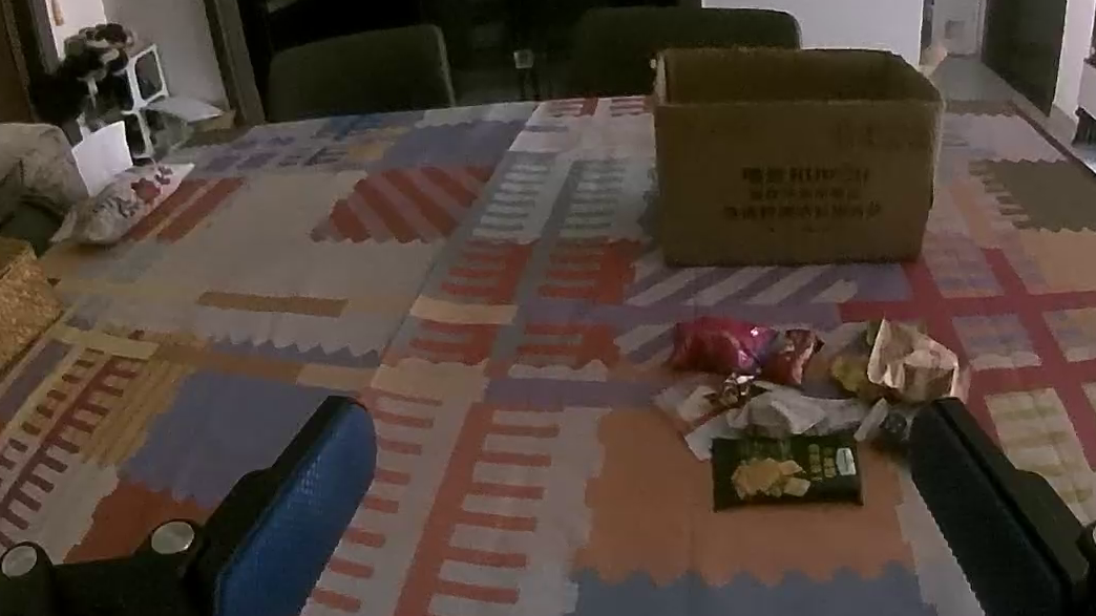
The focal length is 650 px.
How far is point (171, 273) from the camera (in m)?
0.60
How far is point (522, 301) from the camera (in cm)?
53.5
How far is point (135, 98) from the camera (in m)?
1.65
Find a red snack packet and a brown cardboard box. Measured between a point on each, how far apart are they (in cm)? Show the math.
Red snack packet: pixel (722, 346), depth ~ 43.2 cm
Brown cardboard box: pixel (786, 156), depth ~ 49.7 cm
Difference across the image ~ 14.8 cm
Depth difference = 49.7 - 43.2 = 6.5 cm
Total distance = sqrt(difference across the image**2 + depth difference**2) = sqrt(14.8**2 + 6.5**2) = 16.2 cm
